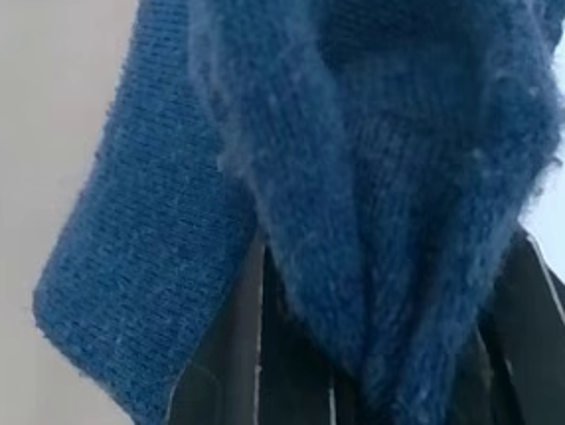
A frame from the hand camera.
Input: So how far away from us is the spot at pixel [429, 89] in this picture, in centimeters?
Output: 7.1 centimeters
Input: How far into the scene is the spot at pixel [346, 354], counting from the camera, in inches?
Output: 2.5 inches
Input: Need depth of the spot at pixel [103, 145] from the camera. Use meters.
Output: 0.102 meters
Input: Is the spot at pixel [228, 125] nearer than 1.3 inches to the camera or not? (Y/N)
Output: N
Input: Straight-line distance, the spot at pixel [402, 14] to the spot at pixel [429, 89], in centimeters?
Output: 0.9 centimeters
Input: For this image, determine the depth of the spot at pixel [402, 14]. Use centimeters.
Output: 7.4 centimeters
